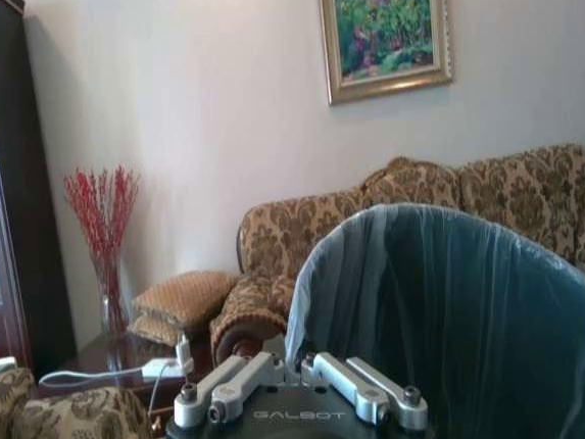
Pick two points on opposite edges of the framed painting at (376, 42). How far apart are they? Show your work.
Real size ≈ 78.6 cm
Edges: (325, 47), (448, 37)
Size in the image = √((448 − 325)² + (47 − 37)²) = 123 px
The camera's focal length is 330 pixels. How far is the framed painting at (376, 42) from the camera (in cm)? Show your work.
Distance = focal length × real size / size in the image = 330 × 78.6 / 123 = 210.9 cm
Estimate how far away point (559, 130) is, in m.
2.158
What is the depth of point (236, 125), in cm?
208.7
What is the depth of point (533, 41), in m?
2.134
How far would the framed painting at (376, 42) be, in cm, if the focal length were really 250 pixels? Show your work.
Distance = focal length × real size / size in the image = 250 × 78.6 / 123 = 159.8 cm
